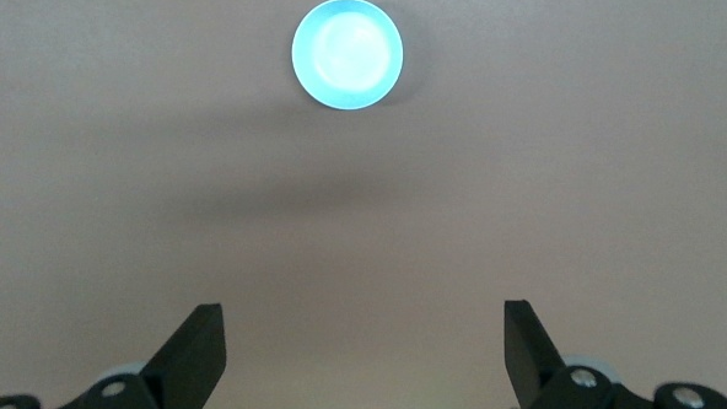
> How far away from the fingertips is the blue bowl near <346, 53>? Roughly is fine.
The blue bowl near <346, 53> lies roughly 43 centimetres from the fingertips.
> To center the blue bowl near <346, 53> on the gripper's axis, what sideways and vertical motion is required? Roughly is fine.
The in-plane displacement from the gripper axis to the blue bowl near <346, 53> amounts to 4 centimetres to the left and 11 centimetres up.
